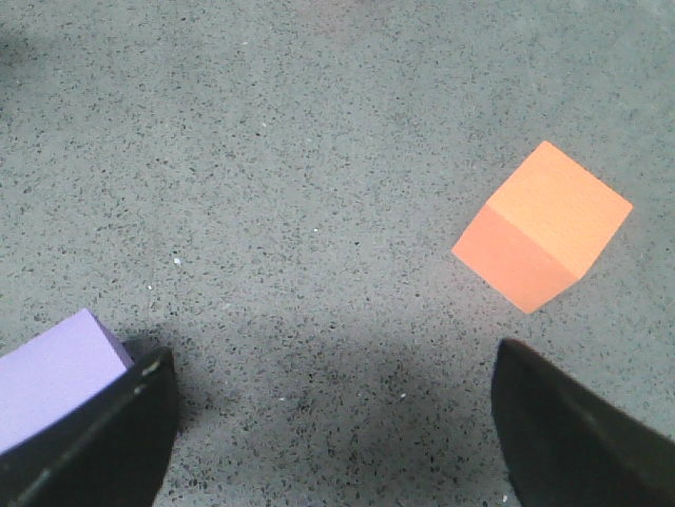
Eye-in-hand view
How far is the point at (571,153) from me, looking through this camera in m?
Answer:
0.373
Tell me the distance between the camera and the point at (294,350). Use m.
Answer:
0.289
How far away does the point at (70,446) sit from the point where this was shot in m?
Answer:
0.075
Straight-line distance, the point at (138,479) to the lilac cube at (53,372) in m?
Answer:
0.147
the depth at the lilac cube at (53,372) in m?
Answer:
0.214
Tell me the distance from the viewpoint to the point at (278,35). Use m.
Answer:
0.387
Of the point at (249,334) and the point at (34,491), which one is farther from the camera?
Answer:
point at (249,334)
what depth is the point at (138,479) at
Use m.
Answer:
0.092
